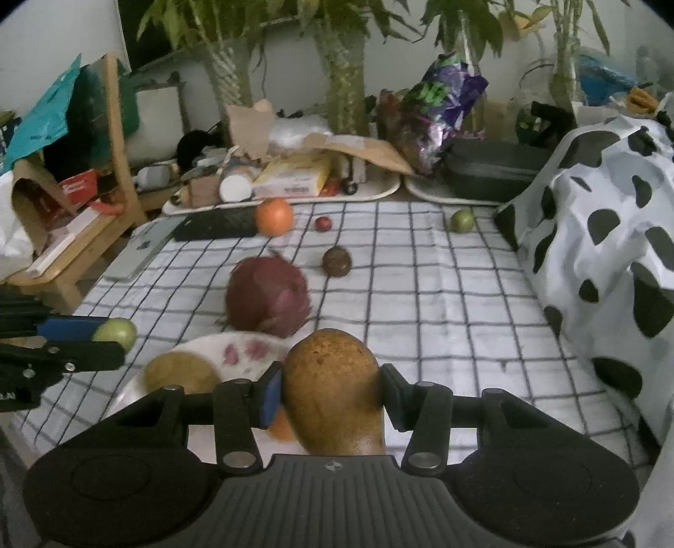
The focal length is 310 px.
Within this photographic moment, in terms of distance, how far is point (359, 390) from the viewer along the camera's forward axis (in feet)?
0.397

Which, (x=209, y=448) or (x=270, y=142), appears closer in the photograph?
(x=209, y=448)

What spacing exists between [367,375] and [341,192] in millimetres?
400

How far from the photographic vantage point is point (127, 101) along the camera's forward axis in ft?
2.248

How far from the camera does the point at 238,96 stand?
0.515 metres

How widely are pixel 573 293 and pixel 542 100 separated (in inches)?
16.71

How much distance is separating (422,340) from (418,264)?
10.5 cm

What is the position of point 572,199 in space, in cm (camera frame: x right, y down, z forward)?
(25.8, -10.2, 25.9)

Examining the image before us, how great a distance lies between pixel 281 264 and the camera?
255 millimetres

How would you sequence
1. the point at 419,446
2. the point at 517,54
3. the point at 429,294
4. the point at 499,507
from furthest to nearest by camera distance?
the point at 517,54 → the point at 429,294 → the point at 419,446 → the point at 499,507

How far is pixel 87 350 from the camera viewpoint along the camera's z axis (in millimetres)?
136

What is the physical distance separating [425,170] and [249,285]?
33.6 cm

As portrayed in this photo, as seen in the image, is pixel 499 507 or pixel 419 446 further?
pixel 419 446

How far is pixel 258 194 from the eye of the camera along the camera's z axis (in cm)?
48.3

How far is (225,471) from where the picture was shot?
0.169ft

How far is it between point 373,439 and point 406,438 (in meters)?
0.096

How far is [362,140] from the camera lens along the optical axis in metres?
0.463

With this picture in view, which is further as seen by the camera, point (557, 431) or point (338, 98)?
point (338, 98)

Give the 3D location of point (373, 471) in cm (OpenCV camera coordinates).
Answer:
(0.8, 3.4, 5.3)

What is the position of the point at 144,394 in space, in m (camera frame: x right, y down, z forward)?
(-0.158, 0.084, 0.219)

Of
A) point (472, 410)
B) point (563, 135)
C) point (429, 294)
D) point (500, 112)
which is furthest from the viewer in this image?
point (500, 112)

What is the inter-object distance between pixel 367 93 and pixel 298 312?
0.897 meters

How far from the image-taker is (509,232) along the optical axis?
1.140 ft
